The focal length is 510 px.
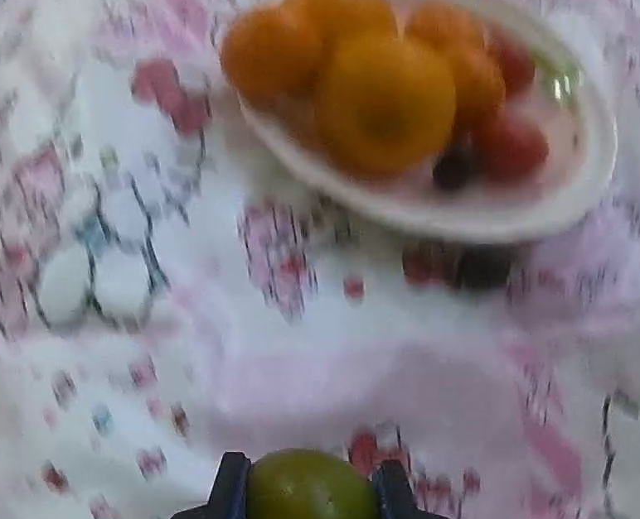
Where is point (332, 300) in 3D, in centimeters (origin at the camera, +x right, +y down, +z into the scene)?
(0.5, 1.6, 20.1)

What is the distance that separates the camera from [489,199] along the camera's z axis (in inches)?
9.04

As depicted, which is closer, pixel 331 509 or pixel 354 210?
pixel 331 509

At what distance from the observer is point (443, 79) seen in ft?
0.66

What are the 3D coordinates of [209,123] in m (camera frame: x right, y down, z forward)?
(-0.050, -0.063, 0.226)

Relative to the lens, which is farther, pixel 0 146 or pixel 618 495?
pixel 0 146

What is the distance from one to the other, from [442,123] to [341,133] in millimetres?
42

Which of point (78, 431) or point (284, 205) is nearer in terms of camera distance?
point (78, 431)

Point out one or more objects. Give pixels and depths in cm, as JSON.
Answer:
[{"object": "green fruit", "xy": [311, 512], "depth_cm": 9.4}, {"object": "small dark berry", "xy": [454, 167], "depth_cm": 22.4}, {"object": "bedsheet", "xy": [109, 391], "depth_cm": 16.3}]

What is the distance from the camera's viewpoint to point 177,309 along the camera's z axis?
0.18 m

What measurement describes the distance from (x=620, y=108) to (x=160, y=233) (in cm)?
27.2

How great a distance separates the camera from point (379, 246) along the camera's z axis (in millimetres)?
216

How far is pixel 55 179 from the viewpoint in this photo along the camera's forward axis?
19.3 centimetres

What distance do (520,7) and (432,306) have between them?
208mm

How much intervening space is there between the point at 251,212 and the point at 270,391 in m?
0.07

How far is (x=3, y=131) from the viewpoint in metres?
0.22

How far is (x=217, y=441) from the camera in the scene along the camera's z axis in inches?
6.48

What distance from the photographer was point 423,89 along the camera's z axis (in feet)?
0.65
